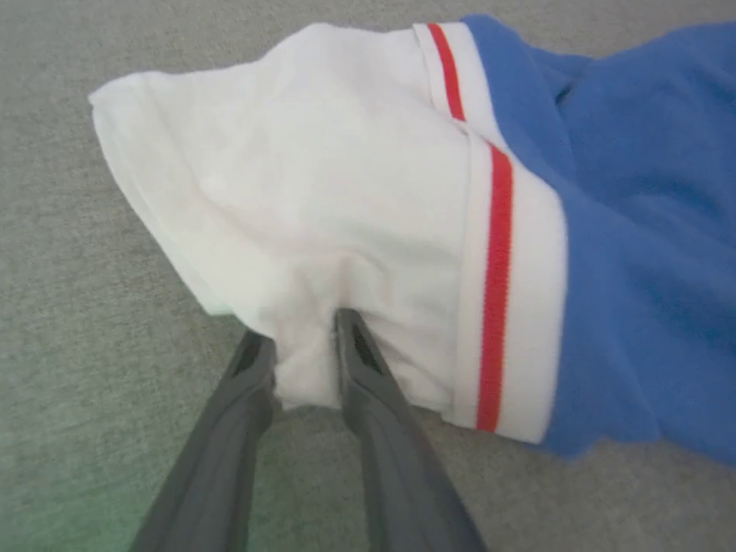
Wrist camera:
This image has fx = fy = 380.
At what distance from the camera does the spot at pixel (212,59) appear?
around 5.6 inches

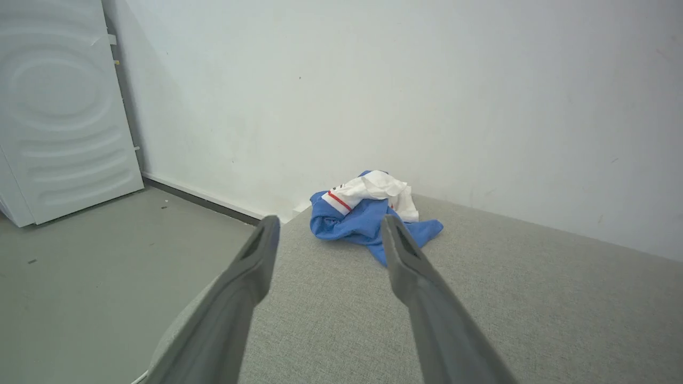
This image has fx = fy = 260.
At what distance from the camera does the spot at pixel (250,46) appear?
around 31.7 inches

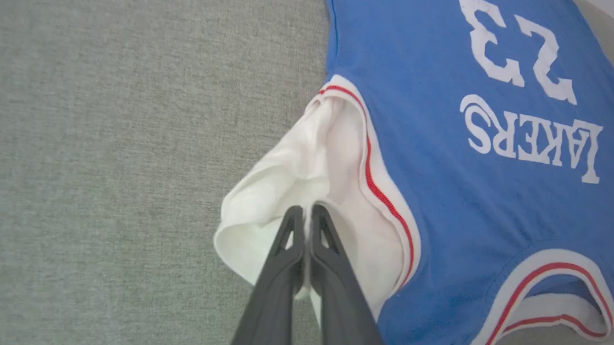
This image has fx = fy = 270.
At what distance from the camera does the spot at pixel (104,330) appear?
around 4.6 inches

